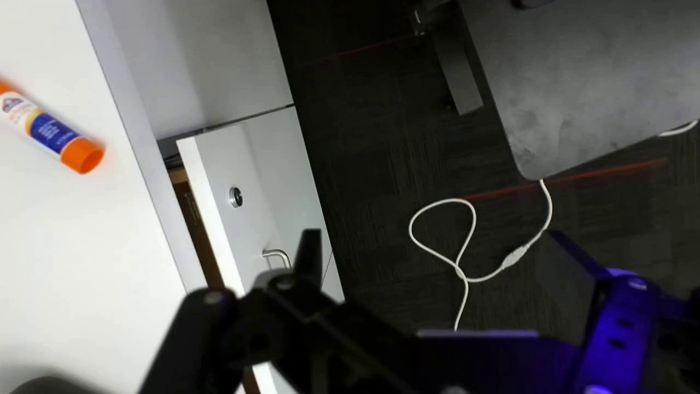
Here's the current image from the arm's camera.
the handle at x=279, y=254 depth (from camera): 518mm.
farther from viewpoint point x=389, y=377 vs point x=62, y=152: Point x=62, y=152.
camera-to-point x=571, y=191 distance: 1275mm.
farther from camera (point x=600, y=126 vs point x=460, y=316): Point x=460, y=316.
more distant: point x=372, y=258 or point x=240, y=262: Point x=372, y=258.
